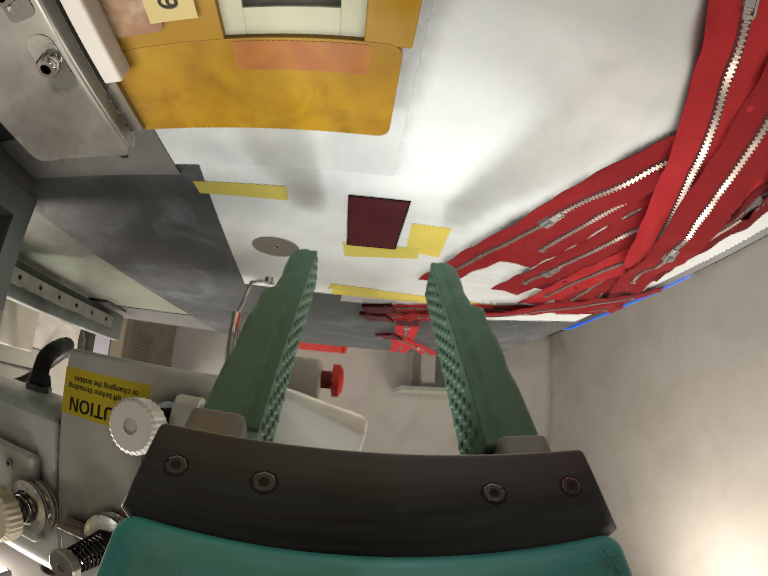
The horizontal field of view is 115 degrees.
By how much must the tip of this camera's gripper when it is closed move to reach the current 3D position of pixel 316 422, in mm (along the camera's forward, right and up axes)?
(3, -27, -70)

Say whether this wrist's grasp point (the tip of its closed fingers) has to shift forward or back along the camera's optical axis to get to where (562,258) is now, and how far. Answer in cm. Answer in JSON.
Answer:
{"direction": "forward", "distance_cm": 5.2}

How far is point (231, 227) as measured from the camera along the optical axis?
8.49 inches

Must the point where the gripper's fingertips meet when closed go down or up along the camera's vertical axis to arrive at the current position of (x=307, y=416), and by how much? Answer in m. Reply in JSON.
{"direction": "down", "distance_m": 0.067}

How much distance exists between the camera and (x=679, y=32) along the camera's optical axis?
0.07 meters

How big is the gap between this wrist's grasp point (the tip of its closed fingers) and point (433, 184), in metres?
0.05

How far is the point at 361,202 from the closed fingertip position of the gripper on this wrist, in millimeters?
38

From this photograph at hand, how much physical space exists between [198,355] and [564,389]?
353.5cm

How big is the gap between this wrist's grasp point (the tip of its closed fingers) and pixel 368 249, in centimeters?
7.1

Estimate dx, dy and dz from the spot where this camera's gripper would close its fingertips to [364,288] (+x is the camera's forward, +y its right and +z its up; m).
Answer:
(0.145, -0.011, -0.007)

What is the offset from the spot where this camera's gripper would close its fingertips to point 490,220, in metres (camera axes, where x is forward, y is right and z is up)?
(0.022, 0.060, 0.028)

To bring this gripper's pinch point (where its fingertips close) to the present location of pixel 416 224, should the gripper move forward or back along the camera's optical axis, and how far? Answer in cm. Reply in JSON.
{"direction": "forward", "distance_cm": 3.2}

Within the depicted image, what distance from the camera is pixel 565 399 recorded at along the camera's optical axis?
3.26 m

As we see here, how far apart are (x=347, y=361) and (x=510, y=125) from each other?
3.46m

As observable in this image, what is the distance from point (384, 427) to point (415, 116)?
347.5 cm

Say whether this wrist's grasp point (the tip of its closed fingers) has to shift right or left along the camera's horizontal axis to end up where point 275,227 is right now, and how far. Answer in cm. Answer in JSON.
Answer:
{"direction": "left", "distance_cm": 5.8}

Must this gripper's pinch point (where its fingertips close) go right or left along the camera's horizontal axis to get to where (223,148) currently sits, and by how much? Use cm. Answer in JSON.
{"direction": "left", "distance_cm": 6.1}

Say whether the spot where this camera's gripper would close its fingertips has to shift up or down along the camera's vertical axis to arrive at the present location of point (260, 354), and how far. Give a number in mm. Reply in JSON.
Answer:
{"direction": "down", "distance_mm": 24}

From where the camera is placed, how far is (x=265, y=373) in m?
0.09

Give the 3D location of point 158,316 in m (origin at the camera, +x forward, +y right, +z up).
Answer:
(0.546, -0.366, -0.046)
